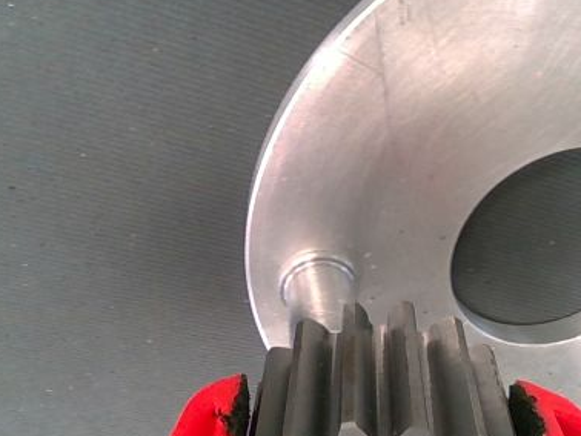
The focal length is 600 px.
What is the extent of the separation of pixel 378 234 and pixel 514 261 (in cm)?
3.6

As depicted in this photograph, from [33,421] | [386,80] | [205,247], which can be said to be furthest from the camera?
[33,421]

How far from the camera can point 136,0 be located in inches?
4.11

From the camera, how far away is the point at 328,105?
108mm

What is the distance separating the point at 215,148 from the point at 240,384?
0.160ft

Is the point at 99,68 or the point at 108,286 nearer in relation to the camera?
the point at 99,68

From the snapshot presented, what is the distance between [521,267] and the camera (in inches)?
5.31

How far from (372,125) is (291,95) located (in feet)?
0.05

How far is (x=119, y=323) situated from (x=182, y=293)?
0.055 feet

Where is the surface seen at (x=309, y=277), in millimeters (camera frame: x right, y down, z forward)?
(4, 12, 120)

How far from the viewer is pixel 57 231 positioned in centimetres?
12.4

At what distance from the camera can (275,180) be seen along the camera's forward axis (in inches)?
4.50

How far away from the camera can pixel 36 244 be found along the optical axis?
125mm

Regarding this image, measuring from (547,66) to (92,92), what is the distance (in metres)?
0.08

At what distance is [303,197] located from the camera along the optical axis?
0.12 m

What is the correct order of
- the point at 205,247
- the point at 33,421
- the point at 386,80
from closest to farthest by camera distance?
the point at 386,80, the point at 205,247, the point at 33,421

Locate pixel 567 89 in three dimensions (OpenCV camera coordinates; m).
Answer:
(0.051, -0.024, 0.110)

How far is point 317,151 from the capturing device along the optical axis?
0.367 ft

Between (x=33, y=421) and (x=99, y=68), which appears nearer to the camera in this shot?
(x=99, y=68)

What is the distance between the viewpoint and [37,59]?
10.8cm

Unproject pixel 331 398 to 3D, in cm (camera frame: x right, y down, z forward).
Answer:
(0.6, 2.6, 8.3)

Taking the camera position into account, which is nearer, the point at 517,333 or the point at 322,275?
the point at 322,275
